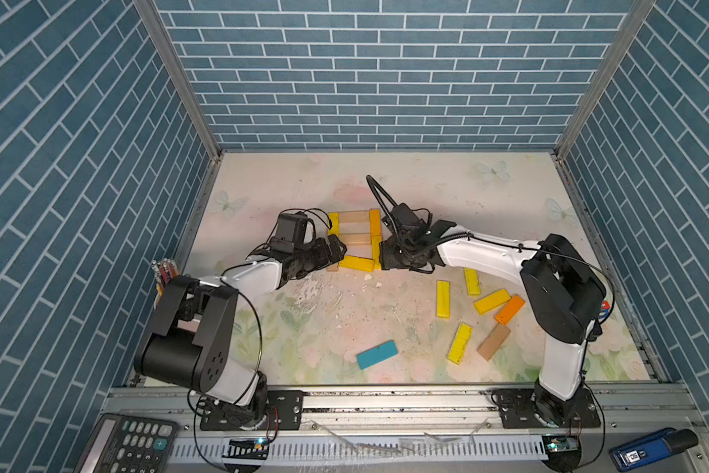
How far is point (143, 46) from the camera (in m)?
0.895
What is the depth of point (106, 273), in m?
0.765
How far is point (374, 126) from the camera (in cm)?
119.8
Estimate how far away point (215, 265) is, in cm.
96.9
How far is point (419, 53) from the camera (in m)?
0.995
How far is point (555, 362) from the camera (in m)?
0.594
